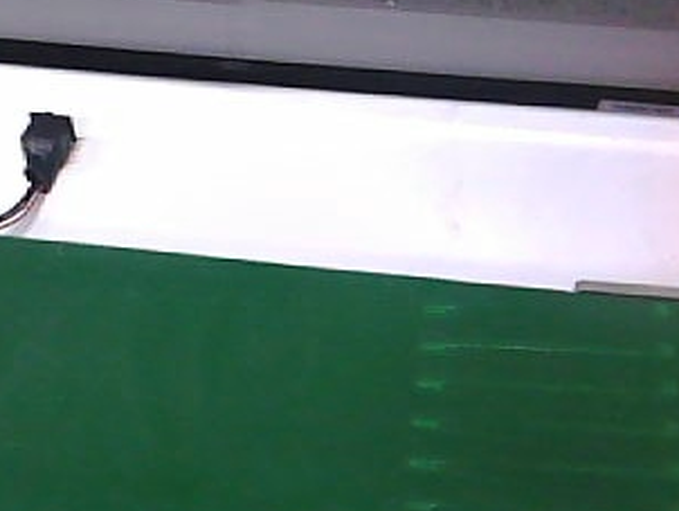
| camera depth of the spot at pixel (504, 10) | 498 mm |
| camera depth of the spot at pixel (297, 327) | 364 mm |
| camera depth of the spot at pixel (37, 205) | 497 mm |
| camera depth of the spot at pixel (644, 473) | 331 mm |
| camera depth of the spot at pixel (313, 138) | 529 mm |
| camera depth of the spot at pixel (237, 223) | 493 mm |
